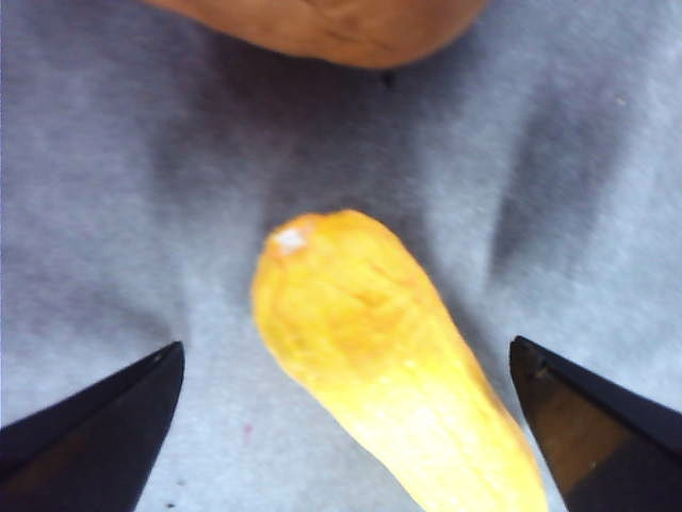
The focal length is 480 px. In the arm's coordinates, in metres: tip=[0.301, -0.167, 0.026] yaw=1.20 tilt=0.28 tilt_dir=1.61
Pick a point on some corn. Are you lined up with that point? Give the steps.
Corn: at (384, 362)
Spot straight below the gripper: (348, 354)
Gap right in the image ≈ 0.000 m
Gap up in the image ≈ 0.011 m
Image right, in the arm's axes = (cos(yaw), sin(yaw)) = (cos(1.20), sin(1.20)) = (0.362, 0.932)
Image up, in the arm's axes = (-sin(yaw), cos(yaw)) = (-0.932, 0.362)
Move = gap right * image right + gap up * image up = 0.000 * (0.362, 0.932) + 0.011 * (-0.932, 0.362) = (-0.010, 0.004) m
New position = tip + move = (0.301, -0.167) + (-0.010, 0.004) = (0.291, -0.163) m
Length of the move = sqrt((-0.010)^2 + 0.004^2) = 0.011 m
Lined up (within 0.02 m)? 0.011 < 0.02, so yes
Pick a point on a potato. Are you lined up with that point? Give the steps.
Potato: at (330, 27)
Spot straight below the gripper: (348, 354)
Gap right in the image ≈ -0.010 m
Gap up in the image ≈ 0.076 m
Image right, in the arm's axes = (cos(yaw), sin(yaw)) = (cos(1.20), sin(1.20)) = (0.362, 0.932)
Image up, in the arm's axes = (-sin(yaw), cos(yaw)) = (-0.932, 0.362)
Move = gap right * image right + gap up * image up = -0.010 * (0.362, 0.932) + 0.076 * (-0.932, 0.362) = (-0.074, 0.018) m
New position = tip + move = (0.301, -0.167) + (-0.074, 0.018) = (0.227, -0.149) m
Length of the move = sqrt((-0.074)^2 + 0.018^2) = 0.076 m
Lined up (within 0.02 m)? 0.076 >= 0.02, so no
